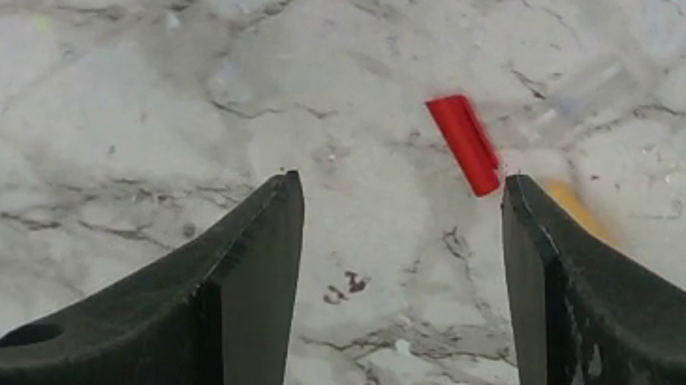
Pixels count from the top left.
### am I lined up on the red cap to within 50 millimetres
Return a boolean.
false

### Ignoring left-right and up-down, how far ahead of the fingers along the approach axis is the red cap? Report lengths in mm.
94 millimetres forward.

